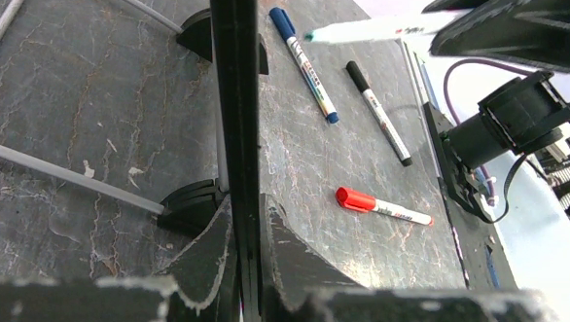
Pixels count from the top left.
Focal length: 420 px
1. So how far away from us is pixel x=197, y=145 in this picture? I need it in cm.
25.3
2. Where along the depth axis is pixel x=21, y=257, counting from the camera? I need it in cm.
15.1
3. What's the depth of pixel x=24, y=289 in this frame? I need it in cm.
3.8
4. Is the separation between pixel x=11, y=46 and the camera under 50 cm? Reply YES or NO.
YES.
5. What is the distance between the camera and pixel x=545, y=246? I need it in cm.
71.6
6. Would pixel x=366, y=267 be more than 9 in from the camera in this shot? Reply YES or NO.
YES.
